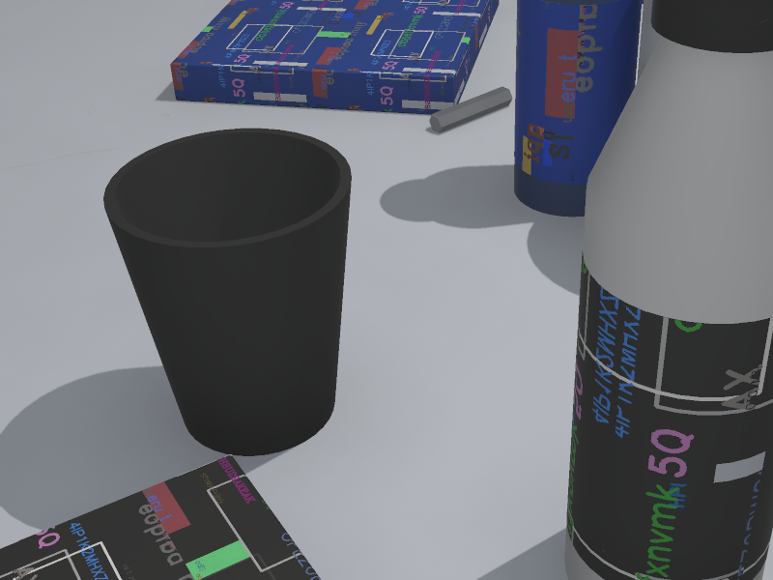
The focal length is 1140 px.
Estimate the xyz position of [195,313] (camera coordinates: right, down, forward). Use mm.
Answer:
(-52, 6, 310)

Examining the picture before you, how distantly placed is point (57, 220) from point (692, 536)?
308 mm

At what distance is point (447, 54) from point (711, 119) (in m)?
0.346

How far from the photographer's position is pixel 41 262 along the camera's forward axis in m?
0.446

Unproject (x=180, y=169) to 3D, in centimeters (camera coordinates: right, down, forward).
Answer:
(-6.3, -3.7, 34.7)

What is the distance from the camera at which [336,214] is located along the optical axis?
31.1 cm

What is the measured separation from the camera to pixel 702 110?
21.5cm

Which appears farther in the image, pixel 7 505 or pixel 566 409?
pixel 566 409

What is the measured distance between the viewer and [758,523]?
0.266 meters

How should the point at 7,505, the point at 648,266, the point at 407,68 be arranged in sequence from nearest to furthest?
the point at 648,266, the point at 7,505, the point at 407,68

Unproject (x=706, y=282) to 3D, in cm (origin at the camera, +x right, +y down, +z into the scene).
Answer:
(6.3, -0.1, 22.3)

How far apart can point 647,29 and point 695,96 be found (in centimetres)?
18.8

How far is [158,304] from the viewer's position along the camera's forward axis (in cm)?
31.5

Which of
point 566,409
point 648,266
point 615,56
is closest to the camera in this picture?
point 648,266

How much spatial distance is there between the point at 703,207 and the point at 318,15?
41.5cm

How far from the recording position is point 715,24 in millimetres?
206

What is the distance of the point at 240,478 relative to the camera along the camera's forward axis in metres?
0.300

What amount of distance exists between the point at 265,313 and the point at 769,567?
15.1 cm

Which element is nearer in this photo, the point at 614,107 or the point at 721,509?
the point at 721,509

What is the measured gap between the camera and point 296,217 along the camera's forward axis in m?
0.356

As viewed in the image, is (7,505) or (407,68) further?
(407,68)

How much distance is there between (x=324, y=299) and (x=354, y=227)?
13.7 centimetres

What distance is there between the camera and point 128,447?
353mm
